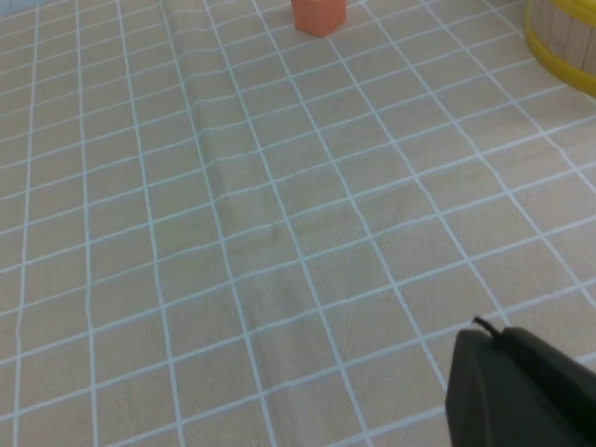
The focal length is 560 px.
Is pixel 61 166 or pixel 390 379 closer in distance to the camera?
pixel 390 379

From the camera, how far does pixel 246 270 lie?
0.37 metres

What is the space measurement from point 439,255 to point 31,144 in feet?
1.21

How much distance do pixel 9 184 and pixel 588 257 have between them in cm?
43.5

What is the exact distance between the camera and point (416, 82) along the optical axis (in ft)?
1.52

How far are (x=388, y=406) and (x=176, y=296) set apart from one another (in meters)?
0.15

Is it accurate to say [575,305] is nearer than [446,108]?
Yes

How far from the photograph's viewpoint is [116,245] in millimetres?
402

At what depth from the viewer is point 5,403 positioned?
1.094 ft

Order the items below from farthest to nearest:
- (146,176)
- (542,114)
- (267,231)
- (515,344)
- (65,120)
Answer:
(65,120), (146,176), (542,114), (267,231), (515,344)

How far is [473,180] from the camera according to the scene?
0.39 meters

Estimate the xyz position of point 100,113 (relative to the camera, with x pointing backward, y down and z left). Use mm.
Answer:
(-509, -100, 181)

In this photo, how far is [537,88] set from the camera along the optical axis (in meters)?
0.43

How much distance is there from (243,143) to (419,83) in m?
0.15

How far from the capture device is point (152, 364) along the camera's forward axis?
334mm

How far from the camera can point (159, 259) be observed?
15.22 inches

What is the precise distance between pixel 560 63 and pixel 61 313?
40.2 centimetres

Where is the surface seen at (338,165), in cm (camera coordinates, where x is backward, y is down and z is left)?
(-41.6, -4.3, -3.0)

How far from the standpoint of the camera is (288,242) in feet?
1.24

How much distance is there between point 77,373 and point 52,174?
0.20 metres

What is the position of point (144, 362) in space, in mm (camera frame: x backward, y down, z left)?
(-336, 84, 93)

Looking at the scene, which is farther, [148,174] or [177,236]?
[148,174]

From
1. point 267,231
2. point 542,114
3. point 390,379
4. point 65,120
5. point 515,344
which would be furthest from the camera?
point 65,120
